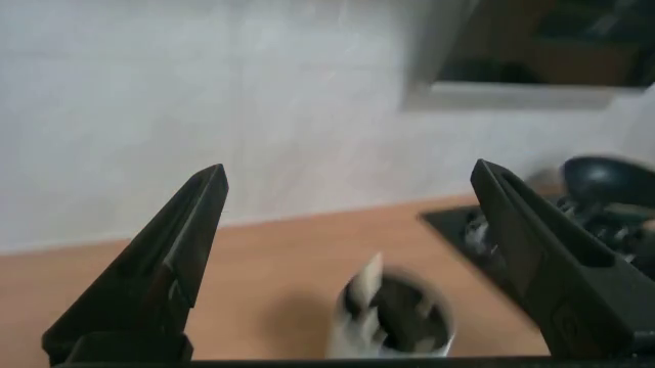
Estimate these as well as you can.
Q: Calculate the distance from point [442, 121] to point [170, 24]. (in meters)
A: 0.721m
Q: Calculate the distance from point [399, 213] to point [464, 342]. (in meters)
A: 0.444m
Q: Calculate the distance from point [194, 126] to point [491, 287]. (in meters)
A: 0.783m
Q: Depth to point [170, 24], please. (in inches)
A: 25.0in
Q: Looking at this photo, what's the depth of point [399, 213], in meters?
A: 1.016m
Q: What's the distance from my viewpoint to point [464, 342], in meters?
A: 0.632m
